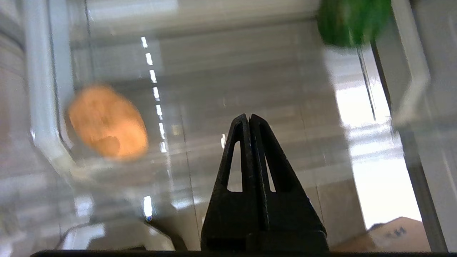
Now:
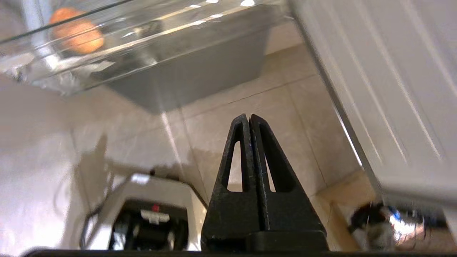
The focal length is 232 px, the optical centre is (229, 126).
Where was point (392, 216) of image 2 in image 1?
out of view
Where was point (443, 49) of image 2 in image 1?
out of view
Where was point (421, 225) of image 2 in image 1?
out of view
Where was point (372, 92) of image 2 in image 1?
out of view
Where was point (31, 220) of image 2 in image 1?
out of view
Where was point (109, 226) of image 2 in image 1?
out of view
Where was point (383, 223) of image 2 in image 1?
out of view
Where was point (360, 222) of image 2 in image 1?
out of view
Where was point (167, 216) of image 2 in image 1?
out of view
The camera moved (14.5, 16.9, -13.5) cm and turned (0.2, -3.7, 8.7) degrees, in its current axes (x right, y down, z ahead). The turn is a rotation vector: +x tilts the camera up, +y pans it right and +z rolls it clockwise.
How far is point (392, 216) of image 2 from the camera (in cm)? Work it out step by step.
In image 1: out of view, so can't triangulate
Estimated depth ≈ 107.6 cm
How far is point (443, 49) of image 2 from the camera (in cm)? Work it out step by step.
In image 1: out of view, so can't triangulate
Estimated depth ≈ 20.1 cm
